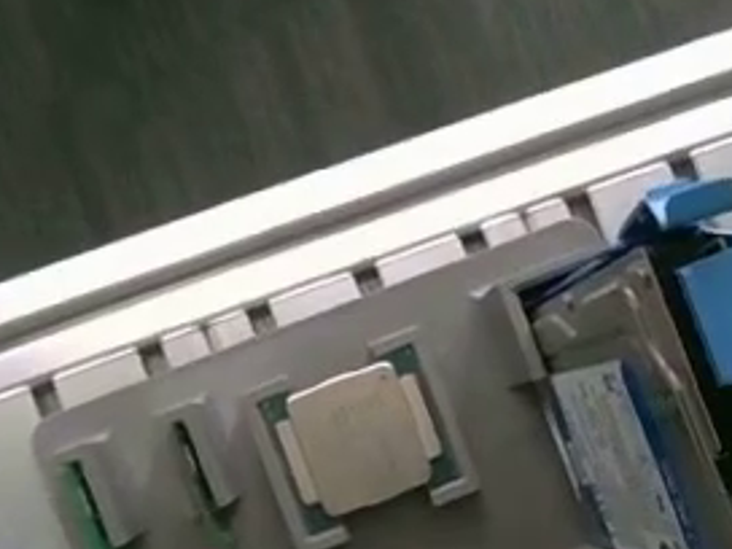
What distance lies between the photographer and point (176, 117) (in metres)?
1.25

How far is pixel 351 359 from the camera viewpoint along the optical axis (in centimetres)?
36.3

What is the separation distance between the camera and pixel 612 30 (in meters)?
1.29

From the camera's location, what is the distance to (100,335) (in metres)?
0.37

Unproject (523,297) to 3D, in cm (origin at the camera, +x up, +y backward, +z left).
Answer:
(-0.8, -33.7, -5.0)

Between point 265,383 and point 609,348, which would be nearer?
point 609,348

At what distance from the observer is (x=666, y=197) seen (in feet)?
0.70

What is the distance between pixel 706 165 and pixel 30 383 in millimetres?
252

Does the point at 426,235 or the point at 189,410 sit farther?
the point at 426,235

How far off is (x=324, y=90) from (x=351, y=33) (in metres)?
0.07

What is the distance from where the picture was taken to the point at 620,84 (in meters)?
0.39

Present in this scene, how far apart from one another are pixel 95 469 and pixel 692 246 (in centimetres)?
20.1

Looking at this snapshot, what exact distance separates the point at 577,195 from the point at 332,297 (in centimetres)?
9.5

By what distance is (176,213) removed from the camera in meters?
1.24

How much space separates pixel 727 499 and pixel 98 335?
0.23 metres

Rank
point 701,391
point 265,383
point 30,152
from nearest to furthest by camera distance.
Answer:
point 701,391, point 265,383, point 30,152

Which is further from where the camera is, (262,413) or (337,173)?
(337,173)

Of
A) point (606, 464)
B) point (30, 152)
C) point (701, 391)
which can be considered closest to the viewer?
point (701, 391)

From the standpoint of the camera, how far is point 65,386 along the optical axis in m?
0.37

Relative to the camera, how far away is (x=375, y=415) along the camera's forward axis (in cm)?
34.7

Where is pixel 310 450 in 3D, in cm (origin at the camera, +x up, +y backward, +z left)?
(-5.8, -34.5, 1.8)

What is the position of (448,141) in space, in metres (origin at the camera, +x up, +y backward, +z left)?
(0.047, -0.386, -0.029)

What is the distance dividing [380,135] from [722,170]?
890 millimetres
